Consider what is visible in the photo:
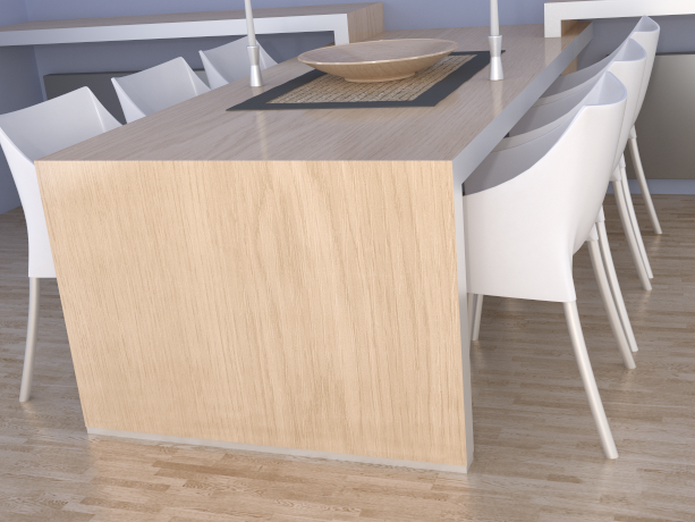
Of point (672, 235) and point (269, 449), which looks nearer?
point (269, 449)

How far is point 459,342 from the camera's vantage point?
2142 mm

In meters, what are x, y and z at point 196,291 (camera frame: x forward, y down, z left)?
(2.33, 0.07, 0.35)

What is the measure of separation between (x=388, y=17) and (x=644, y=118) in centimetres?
117

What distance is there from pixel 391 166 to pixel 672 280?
1562 millimetres

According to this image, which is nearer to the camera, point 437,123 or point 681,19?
point 437,123

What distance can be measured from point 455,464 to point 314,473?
32 centimetres

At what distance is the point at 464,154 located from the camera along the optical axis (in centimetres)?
211

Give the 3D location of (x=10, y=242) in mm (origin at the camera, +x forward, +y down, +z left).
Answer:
(4342, -80, 1448)

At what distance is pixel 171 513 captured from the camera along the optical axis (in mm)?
2192

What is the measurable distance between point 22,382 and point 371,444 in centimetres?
108

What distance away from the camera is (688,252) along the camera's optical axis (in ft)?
11.5

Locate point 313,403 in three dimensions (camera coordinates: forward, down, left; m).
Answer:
(2.32, 0.33, 0.08)

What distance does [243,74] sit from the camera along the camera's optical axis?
3922 mm

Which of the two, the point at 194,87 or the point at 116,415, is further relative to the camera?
the point at 194,87

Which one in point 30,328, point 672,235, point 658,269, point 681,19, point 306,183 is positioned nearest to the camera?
point 306,183

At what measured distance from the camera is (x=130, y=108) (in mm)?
3078

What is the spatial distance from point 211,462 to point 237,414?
0.13 m

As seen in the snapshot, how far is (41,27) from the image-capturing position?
4.52 meters

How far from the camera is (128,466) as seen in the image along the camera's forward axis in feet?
7.89

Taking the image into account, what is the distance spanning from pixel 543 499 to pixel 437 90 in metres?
1.20

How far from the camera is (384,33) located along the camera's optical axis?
4.28 metres

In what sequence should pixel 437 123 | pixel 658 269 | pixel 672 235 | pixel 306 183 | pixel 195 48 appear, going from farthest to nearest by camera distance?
pixel 195 48 → pixel 672 235 → pixel 658 269 → pixel 437 123 → pixel 306 183
